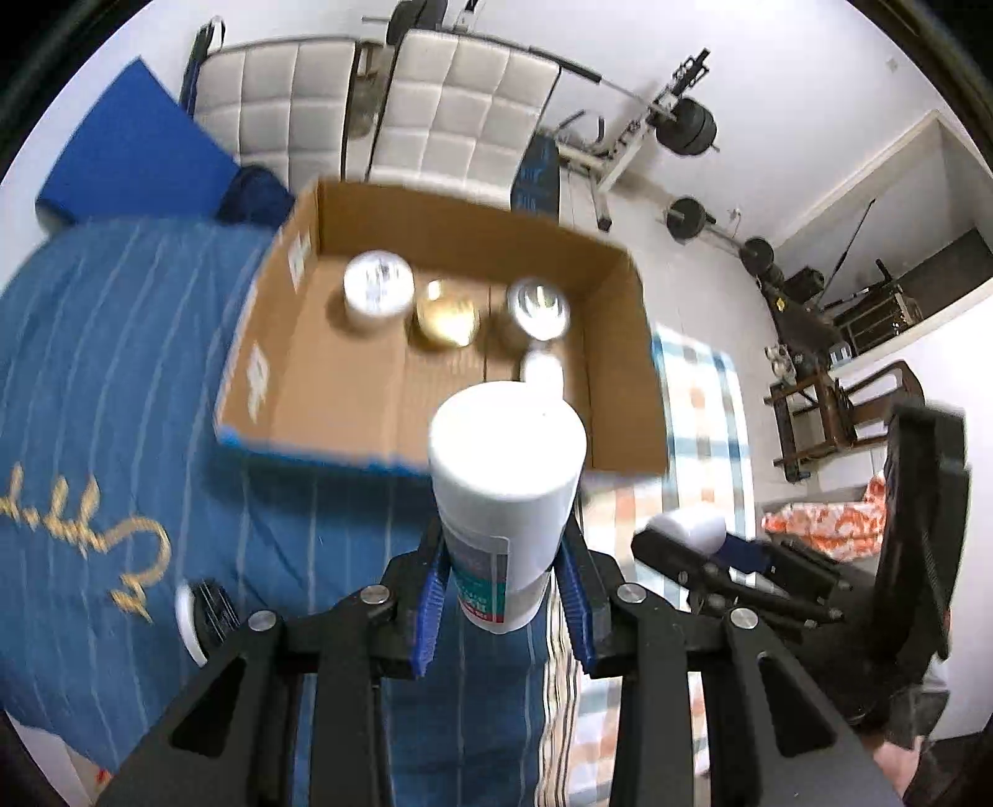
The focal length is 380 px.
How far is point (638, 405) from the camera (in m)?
0.326
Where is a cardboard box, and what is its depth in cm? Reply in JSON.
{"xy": [348, 397], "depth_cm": 32.3}
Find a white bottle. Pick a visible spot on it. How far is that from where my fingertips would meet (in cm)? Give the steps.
Where the fingertips would meet: at (499, 517), depth ~ 13.1 cm
White bottle: at (506, 491), depth ~ 7.7 cm
Ahead = object depth - fingertip depth = 7.7 - 13.1 = -5.4 cm
Right of the fingertips ~ 0.2 cm
Down from the fingertips ~ -2.0 cm
Total distance = sqrt(ahead**2 + right**2 + down**2) = sqrt((-5.4)**2 + 0.2**2 + (-2.0)**2) = 5.8 cm
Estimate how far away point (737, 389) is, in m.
0.532
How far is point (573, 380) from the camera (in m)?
0.410
